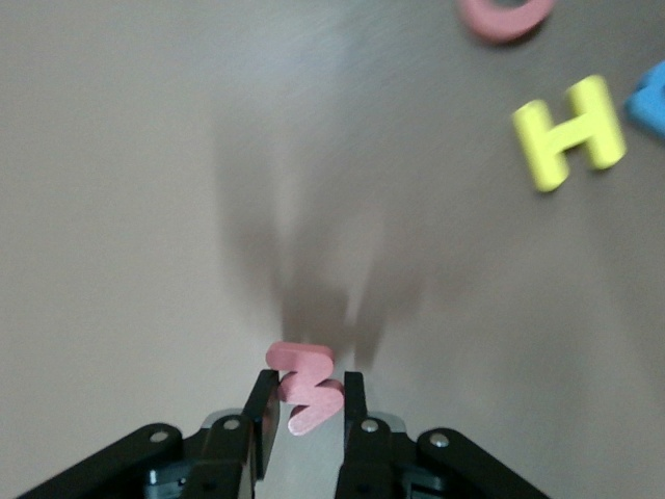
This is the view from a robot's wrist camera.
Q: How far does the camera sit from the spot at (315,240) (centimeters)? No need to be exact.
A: About 17 centimetres
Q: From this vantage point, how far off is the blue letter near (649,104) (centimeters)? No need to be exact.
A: About 14 centimetres
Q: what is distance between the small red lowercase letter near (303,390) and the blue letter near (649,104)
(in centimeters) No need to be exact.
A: About 16 centimetres
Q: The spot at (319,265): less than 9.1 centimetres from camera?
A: No
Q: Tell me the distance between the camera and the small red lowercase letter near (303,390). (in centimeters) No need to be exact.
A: About 15 centimetres
